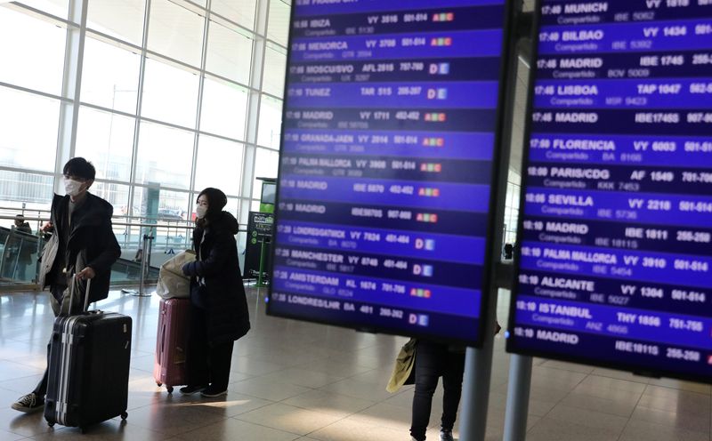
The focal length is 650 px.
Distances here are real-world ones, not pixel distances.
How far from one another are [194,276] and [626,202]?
481cm

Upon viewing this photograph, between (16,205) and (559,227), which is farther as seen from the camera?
(16,205)

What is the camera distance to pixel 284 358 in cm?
748

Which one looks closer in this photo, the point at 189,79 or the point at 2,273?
the point at 2,273

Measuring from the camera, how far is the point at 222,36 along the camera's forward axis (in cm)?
1892

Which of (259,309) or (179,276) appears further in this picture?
(259,309)

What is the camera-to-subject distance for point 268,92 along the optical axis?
20.8 m

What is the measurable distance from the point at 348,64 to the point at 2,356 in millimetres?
5798

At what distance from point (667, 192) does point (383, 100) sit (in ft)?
2.76

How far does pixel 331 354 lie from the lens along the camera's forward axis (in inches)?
314

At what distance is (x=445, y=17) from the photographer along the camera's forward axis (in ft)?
6.36

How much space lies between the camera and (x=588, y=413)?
6.25 m

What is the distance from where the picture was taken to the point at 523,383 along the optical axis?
278cm

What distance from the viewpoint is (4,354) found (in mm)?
6426

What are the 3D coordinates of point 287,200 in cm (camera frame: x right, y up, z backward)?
(-23, 7, -214)

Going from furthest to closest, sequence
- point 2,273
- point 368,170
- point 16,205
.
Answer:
point 16,205, point 2,273, point 368,170

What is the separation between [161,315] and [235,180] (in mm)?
14314

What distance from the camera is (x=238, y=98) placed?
19.8 m

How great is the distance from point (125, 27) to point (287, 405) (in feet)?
42.1

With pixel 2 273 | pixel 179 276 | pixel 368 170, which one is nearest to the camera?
pixel 368 170

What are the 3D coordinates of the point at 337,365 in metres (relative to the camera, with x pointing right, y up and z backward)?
(-0.21, -1.66, -7.39)

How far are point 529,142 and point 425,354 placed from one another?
3160mm

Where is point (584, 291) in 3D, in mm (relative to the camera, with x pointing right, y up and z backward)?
(615, -191, -1744)
